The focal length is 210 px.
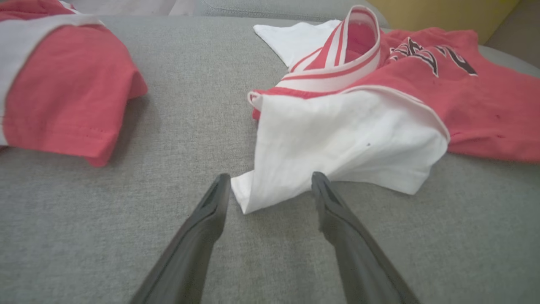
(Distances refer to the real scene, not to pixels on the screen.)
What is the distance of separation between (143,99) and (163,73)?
4.0 centimetres

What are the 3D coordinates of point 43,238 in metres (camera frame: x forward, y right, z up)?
(0.102, -0.120, -0.041)

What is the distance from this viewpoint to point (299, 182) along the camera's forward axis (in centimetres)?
11.8

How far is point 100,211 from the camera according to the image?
11.3 centimetres

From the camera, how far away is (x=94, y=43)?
0.131 metres

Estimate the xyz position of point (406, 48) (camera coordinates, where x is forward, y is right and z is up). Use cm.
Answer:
(21.4, 14.5, 12.0)

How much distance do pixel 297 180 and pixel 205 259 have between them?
64 mm

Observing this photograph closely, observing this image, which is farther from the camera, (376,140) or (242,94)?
(242,94)

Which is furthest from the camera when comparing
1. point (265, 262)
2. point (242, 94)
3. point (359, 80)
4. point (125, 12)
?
point (125, 12)

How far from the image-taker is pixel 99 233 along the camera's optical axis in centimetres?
10.7

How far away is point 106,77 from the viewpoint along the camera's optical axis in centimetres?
12.3

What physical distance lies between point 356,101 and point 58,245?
0.187m

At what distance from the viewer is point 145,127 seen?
0.485ft

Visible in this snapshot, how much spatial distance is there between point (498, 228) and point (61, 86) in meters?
0.308

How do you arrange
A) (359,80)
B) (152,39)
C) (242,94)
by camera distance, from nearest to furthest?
(359,80)
(242,94)
(152,39)

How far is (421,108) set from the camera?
13.3cm

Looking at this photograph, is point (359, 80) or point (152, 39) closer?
point (359, 80)

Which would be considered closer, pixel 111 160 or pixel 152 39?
pixel 111 160

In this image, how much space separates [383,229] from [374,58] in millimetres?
130

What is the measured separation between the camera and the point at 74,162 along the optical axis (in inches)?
4.98

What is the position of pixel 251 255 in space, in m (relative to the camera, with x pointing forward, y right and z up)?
(0.113, -0.010, -0.052)

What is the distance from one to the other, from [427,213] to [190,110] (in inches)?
7.51

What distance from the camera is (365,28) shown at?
17.8cm
